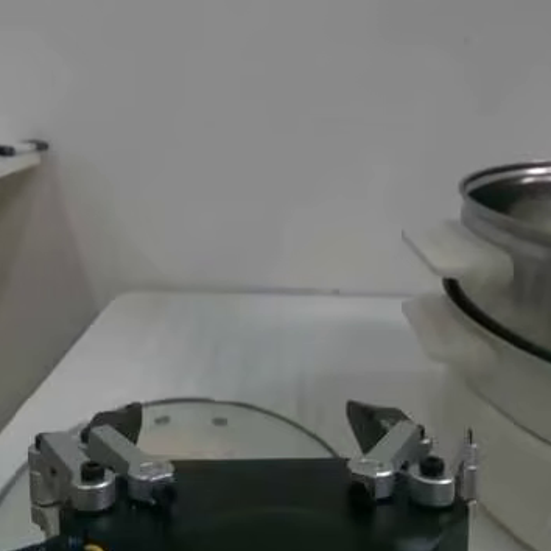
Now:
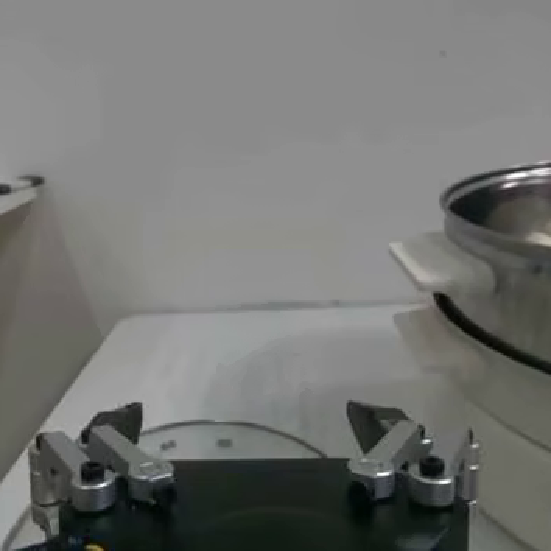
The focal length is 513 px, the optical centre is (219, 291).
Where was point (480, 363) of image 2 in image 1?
[489, 354]
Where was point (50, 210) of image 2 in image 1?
[53, 177]
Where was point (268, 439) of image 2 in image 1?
[264, 421]
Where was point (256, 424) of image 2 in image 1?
[251, 405]
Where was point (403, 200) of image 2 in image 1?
[413, 191]
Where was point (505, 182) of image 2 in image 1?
[524, 177]
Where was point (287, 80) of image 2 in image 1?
[305, 59]
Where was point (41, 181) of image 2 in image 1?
[46, 146]
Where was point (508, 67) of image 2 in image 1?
[531, 62]
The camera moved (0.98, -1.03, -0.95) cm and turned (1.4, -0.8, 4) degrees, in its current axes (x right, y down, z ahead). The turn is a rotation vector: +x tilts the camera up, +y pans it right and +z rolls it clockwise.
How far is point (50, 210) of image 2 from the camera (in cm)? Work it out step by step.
In image 1: (53, 177)
Lens distortion: small
Corrected for the turn = (53, 177) rotated by (-1.4, 0.8, -4) degrees = (55, 202)
Parallax in y = 202 - 210 = -8 px, too small to triangulate
Depth ~ 75.7 cm
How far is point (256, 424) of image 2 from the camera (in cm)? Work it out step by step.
In image 1: (251, 405)
Lens distortion: small
Corrected for the turn = (251, 405) rotated by (-1.4, 0.8, -4) degrees = (267, 416)
Parallax in x = 267 - 256 = 11 px
Pixels from centre = 267 - 219 = 48 px
Depth = (focal length * move right - pixels from centre * move ahead) / parallax = (513 * 0.98 - 48 * (-0.95)) / 11 = (502.74 - (-45.6)) / 11 = 548.34 / 11 = 49.8 cm
